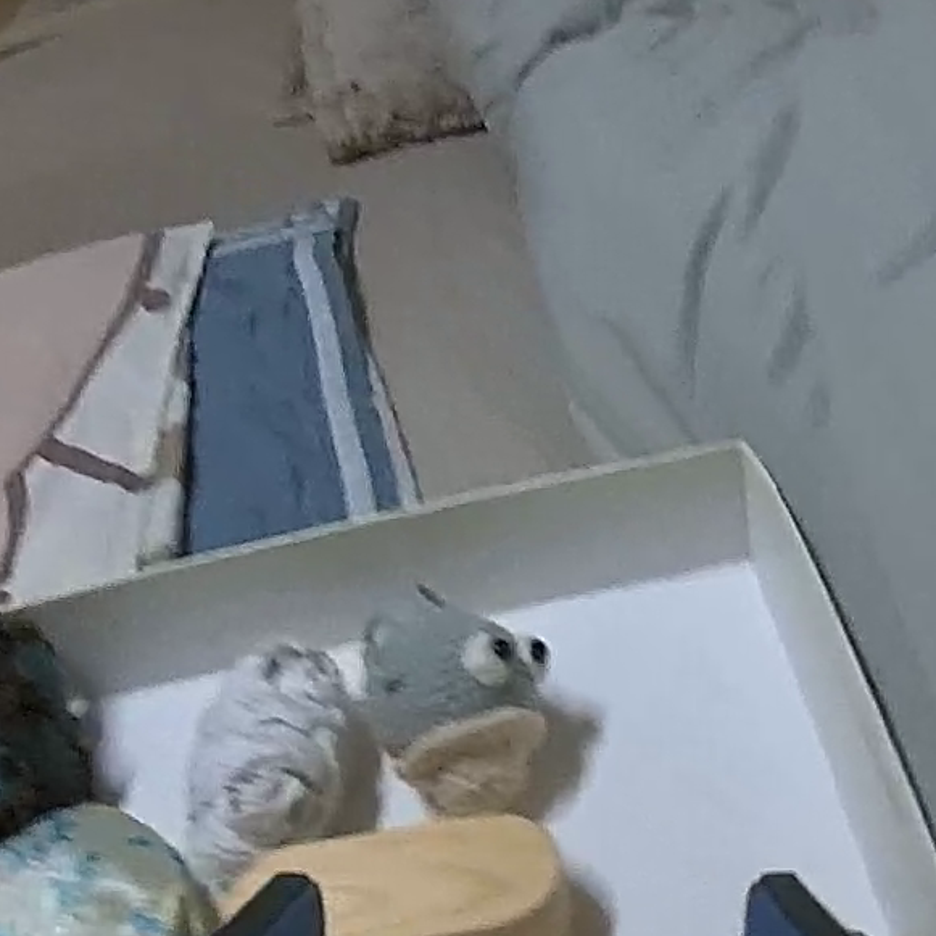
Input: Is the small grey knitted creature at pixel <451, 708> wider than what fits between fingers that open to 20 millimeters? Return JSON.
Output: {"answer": true}
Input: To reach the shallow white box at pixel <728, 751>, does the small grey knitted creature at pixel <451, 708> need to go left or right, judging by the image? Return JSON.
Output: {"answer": "right"}
